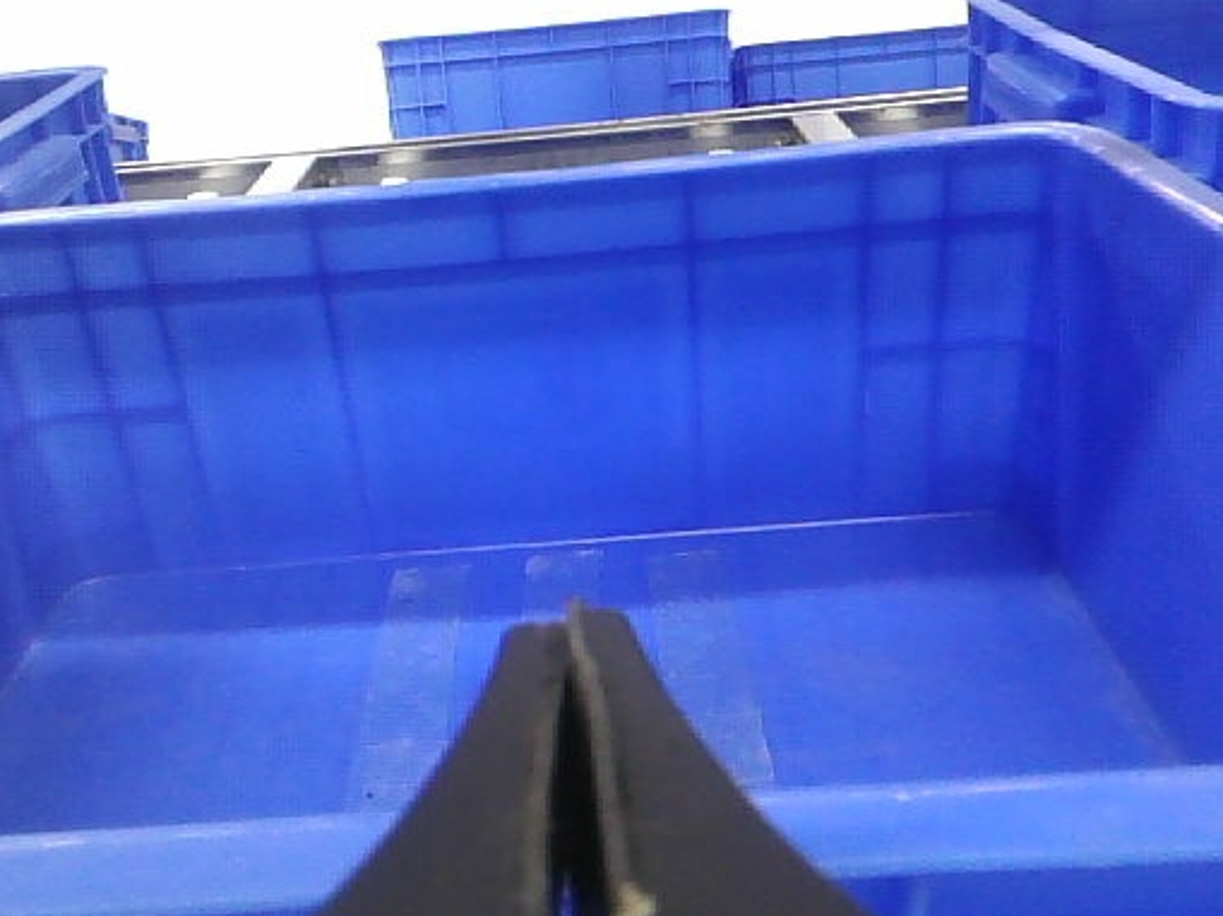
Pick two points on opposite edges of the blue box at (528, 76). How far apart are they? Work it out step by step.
Real size ~ 42.4 cm
Edge pixels: (389, 90), (729, 58)
Size in the image = sqrt((729 - 389)**2 + (90 - 58)**2) = 342 px
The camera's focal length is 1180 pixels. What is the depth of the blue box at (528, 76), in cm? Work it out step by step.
Distance = focal length * real size / size in the image = 1180 * 42.4 / 342 = 146.3 cm
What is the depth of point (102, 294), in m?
0.451
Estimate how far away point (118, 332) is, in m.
0.458
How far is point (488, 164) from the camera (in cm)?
111.6
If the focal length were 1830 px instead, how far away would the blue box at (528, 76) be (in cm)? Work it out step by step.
Distance = focal length * real size / size in the image = 1830 * 42.4 / 342 = 226.9 cm
